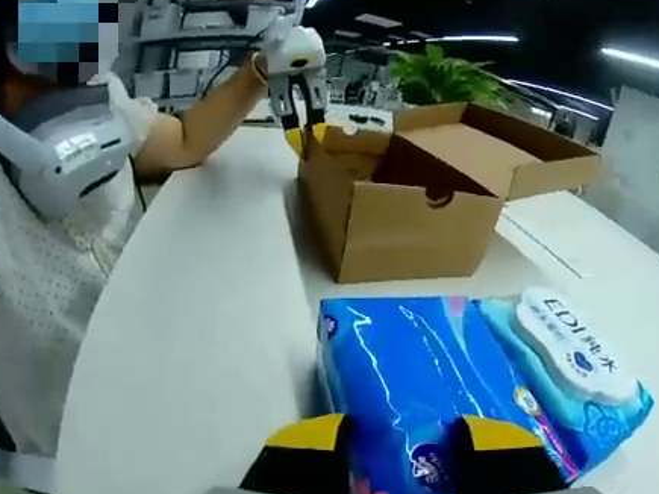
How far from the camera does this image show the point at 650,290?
0.345m

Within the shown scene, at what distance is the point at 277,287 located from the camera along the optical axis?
0.873 ft

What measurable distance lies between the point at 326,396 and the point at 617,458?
0.216 metres

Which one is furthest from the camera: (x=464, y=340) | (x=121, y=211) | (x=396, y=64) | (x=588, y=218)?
(x=396, y=64)

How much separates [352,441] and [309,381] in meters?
0.090

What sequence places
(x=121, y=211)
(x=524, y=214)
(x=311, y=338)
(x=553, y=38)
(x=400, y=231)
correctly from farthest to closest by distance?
(x=553, y=38), (x=524, y=214), (x=121, y=211), (x=400, y=231), (x=311, y=338)

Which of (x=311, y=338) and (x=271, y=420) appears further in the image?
(x=311, y=338)

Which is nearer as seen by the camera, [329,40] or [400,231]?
[400,231]

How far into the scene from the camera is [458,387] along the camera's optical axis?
117 mm

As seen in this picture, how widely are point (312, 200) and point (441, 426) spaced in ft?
1.031

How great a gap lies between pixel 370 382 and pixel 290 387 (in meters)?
0.083

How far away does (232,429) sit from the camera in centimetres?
15.1

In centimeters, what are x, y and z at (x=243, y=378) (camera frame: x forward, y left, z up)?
(18.2, 5.7, -7.9)

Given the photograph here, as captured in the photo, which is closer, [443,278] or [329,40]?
[443,278]

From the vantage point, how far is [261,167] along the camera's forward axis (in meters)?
0.548

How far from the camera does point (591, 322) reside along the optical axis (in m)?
0.258

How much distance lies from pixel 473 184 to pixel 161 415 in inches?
13.44

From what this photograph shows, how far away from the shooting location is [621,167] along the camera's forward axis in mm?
3264

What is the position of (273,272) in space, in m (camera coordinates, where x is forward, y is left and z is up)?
(0.283, 0.051, -0.022)

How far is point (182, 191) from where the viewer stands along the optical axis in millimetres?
427

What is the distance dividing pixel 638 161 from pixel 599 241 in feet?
16.022

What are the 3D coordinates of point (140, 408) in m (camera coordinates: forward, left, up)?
(0.149, 0.120, -0.090)

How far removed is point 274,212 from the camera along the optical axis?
0.392m
